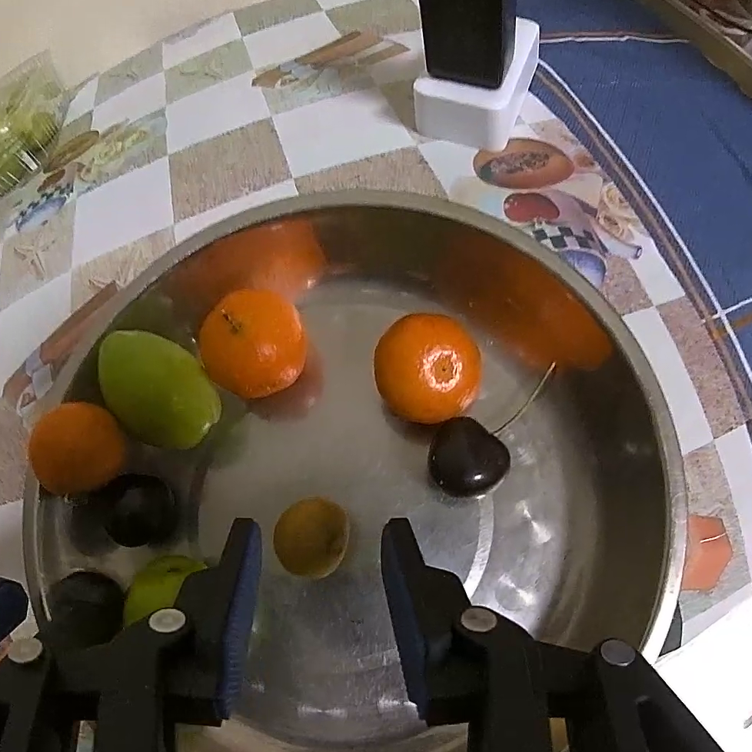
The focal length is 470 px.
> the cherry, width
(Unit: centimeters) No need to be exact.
3 cm
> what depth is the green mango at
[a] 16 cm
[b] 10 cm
a
